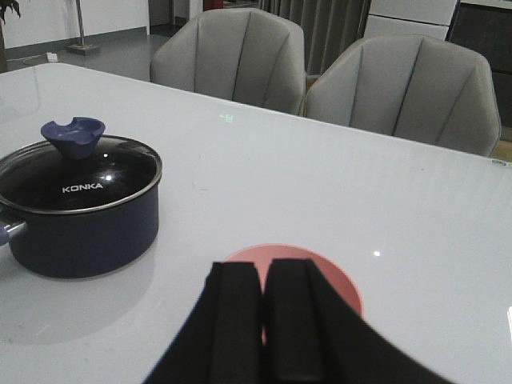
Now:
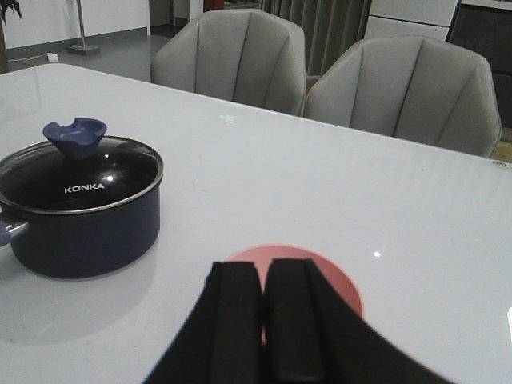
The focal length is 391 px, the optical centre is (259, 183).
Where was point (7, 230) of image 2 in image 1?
[5, 229]
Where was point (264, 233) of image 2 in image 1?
[263, 232]
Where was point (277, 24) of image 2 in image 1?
[276, 23]
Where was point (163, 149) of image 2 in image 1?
[163, 148]
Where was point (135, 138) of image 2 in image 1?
[134, 138]
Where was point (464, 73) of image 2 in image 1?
[463, 72]
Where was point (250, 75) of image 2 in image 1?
[250, 74]
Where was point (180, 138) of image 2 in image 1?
[179, 138]
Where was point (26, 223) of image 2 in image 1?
[24, 223]
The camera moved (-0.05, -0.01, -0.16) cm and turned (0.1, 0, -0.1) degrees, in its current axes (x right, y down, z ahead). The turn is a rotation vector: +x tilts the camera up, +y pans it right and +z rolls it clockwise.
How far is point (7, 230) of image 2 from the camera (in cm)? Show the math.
Same point in image 1: (5, 229)
Lens distortion: small
Corrected for the turn = (5, 229) rotated by (-0.1, 0, 0.1) degrees = (5, 229)
Shift in x = 5 − 7 = -2 px, too small to triangulate
Depth by eye ≈ 36.8 cm
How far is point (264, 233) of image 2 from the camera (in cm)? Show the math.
Same point in image 1: (263, 232)
Lens distortion: small
Corrected for the turn = (263, 232) rotated by (-0.1, 0, 0.1) degrees = (263, 233)
Shift in x = 263 − 264 = -1 px, too small to triangulate
Depth by eye ≈ 51.3 cm
